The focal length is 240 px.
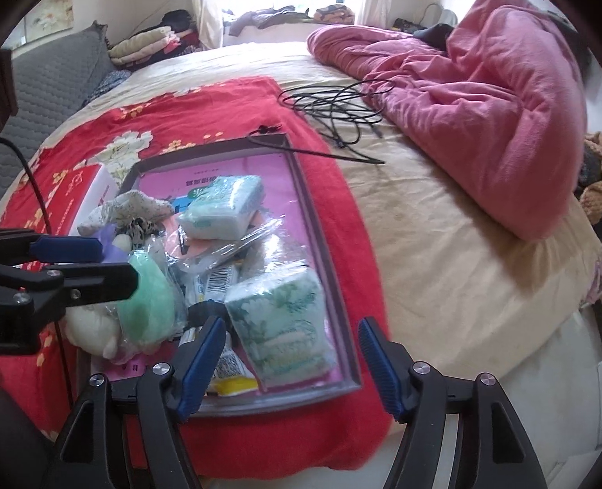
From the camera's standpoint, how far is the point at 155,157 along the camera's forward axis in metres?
0.279

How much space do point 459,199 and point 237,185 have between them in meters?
0.305

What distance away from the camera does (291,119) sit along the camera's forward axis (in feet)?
1.299

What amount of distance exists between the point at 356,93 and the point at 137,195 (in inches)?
20.50

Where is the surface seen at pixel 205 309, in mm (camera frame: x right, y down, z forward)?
(-67, 45, 155)

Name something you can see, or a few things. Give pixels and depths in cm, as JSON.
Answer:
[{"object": "tissue pack", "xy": [283, 321], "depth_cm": 12.9}]

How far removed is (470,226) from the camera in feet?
0.873

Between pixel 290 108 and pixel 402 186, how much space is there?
0.299 m

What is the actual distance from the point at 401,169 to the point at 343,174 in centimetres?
9.7

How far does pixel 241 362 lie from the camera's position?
0.465ft

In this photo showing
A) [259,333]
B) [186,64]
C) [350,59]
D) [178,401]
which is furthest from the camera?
[186,64]

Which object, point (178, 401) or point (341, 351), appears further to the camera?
point (341, 351)

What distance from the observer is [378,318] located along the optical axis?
18.5cm

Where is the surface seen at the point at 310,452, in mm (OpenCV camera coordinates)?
(9, 157, 132)

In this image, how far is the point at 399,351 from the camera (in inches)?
3.31

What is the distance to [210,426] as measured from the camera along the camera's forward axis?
0.132 metres

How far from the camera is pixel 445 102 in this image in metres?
0.303

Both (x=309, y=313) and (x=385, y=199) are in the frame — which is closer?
(x=309, y=313)
